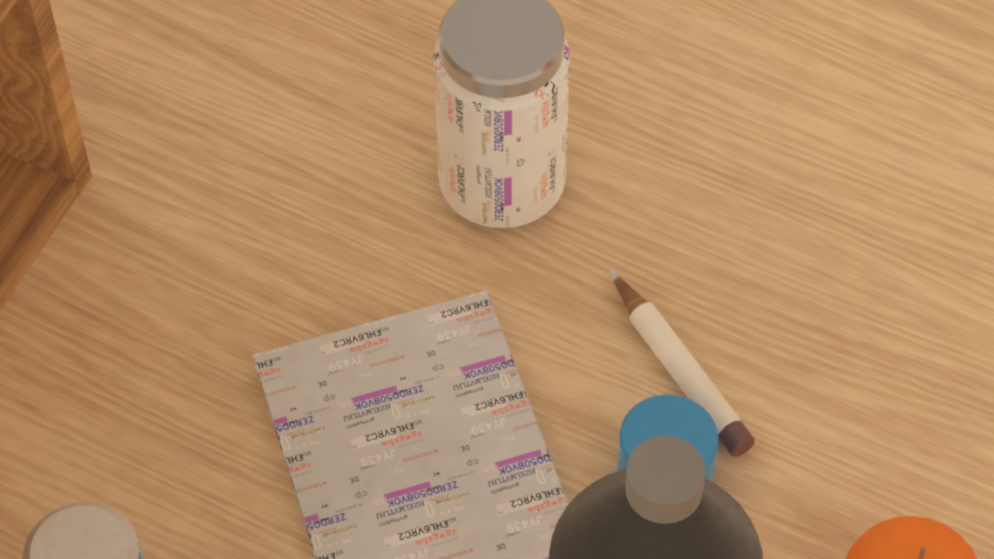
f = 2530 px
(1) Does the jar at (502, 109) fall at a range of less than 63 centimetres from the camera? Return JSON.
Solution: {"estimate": false}
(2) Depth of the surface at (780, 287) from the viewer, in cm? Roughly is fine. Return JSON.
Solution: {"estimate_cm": 138}
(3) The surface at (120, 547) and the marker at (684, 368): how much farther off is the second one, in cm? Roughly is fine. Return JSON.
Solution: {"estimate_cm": 19}
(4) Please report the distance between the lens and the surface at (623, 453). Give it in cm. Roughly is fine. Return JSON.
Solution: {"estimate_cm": 128}
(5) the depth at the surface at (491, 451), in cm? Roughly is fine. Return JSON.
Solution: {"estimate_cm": 131}
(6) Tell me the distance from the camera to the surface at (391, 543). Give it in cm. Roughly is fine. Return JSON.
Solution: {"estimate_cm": 129}
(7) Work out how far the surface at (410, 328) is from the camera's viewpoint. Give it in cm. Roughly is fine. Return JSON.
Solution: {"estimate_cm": 136}
